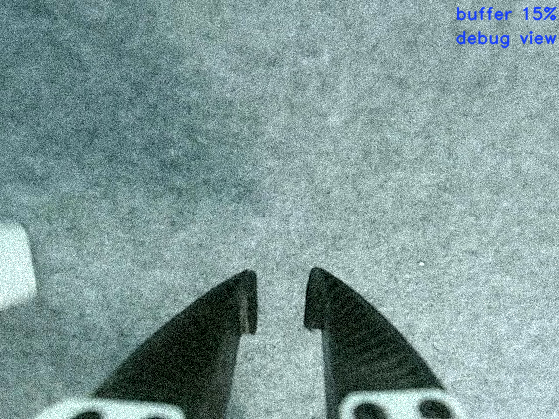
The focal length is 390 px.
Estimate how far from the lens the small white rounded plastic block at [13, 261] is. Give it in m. 0.151
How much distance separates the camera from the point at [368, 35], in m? 0.139
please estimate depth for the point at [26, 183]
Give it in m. 0.150
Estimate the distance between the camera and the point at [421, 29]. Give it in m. 0.139
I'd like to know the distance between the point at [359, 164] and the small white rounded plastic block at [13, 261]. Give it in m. 0.138
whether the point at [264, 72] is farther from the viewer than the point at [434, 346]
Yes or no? No
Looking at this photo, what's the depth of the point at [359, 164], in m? 0.152
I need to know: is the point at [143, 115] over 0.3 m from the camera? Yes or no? No
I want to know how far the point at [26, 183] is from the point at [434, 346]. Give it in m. 0.182
